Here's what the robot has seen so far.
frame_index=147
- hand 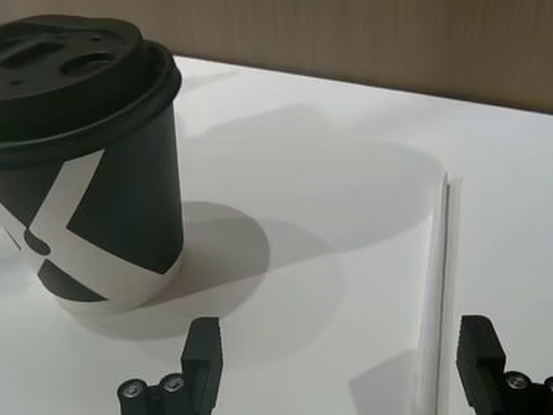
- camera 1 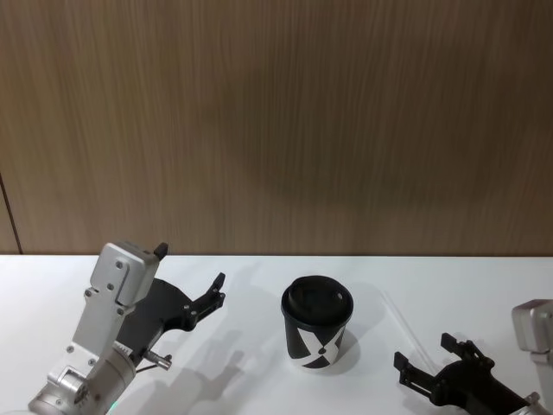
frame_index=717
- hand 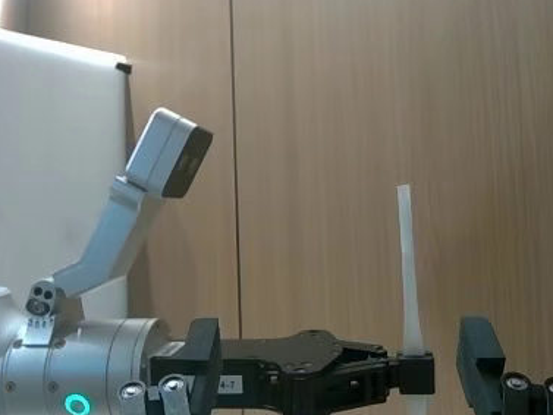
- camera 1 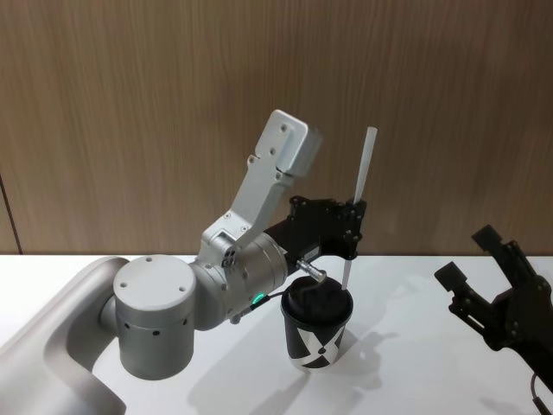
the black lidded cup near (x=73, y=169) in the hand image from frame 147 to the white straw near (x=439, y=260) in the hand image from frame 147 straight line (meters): 0.16
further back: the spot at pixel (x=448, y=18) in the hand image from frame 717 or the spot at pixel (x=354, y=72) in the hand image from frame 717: spot at pixel (x=354, y=72) in the hand image from frame 717
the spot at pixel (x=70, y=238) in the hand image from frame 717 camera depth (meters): 1.06
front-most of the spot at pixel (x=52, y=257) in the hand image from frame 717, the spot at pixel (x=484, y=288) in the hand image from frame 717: spot at pixel (x=484, y=288) in the hand image from frame 717
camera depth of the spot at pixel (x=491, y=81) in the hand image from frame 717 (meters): 0.51
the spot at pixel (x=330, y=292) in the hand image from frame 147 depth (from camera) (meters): 0.25
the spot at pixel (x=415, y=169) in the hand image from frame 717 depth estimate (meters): 0.58
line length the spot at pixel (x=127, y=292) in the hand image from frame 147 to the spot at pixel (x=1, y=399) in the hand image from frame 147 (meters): 0.06
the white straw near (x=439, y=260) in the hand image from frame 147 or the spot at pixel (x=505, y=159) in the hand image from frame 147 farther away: spot at pixel (x=505, y=159) in the hand image from frame 147
